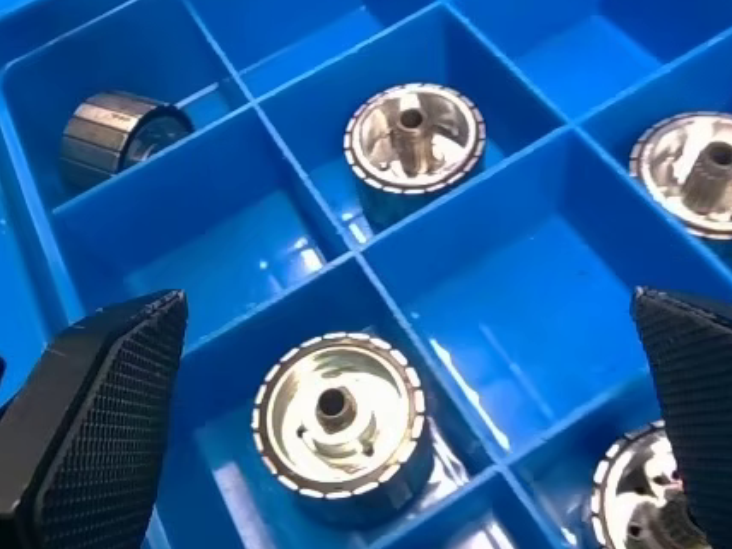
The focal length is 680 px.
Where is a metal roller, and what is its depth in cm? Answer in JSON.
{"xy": [339, 423], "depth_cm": 13.8}
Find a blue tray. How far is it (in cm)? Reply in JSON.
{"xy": [286, 33], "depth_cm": 22.3}
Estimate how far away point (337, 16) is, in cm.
22.8
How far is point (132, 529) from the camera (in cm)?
7.9
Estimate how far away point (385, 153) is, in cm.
18.1
